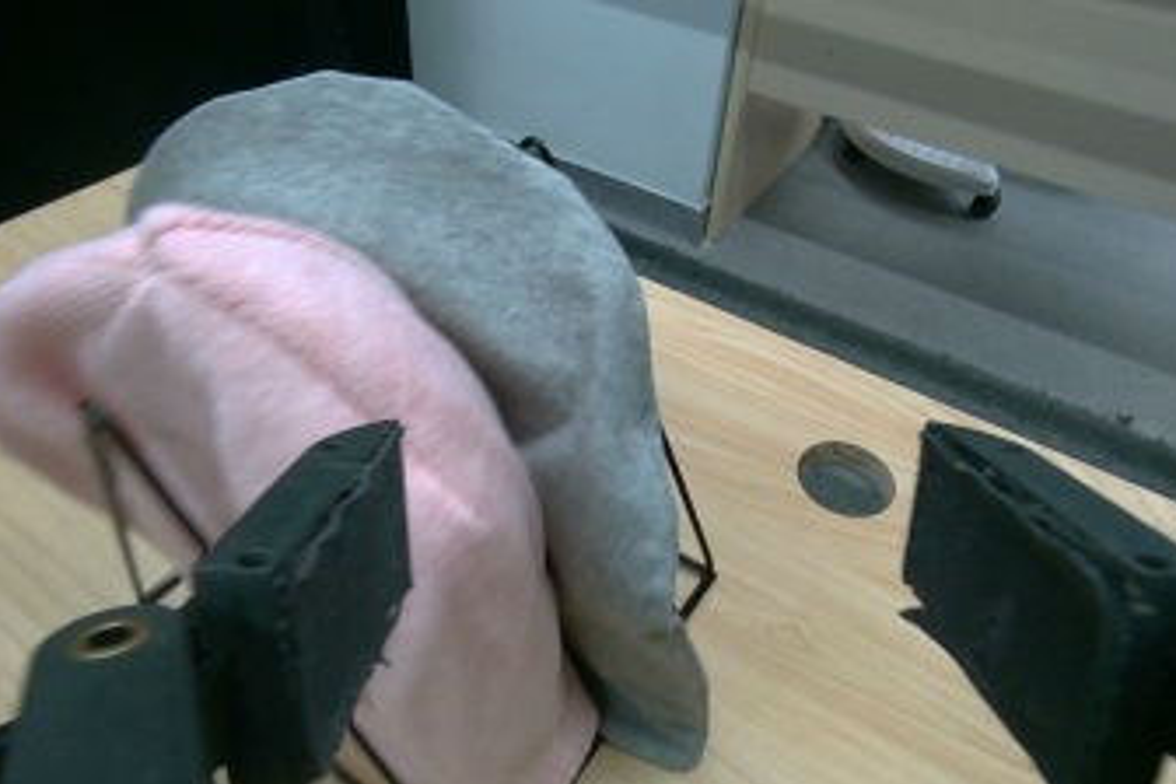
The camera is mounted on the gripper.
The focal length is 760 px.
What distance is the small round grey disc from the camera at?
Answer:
Its depth is about 15.6 in.
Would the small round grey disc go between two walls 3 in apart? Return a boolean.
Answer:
True
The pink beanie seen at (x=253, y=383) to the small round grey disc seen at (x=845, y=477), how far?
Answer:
I'd say 12.5 in.
